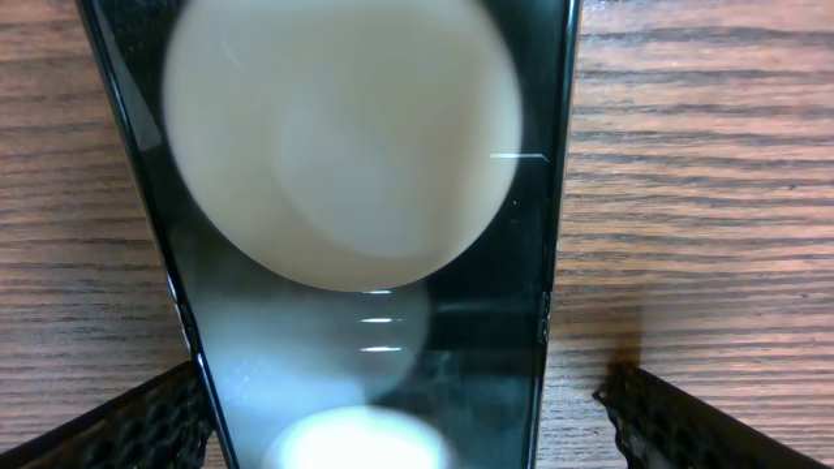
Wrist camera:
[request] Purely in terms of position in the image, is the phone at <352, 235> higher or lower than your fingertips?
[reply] In the image, the phone at <352, 235> appears higher than the fingertips.
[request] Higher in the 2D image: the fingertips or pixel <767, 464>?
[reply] In the 2D image, the fingertips appear higher than pixel <767, 464>.
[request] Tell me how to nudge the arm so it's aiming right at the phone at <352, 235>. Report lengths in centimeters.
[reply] Approximately 1.1 centimetres to the left and 3.9 centimetres up.
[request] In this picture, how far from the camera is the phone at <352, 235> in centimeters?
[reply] Approximately 7.6 centimetres.
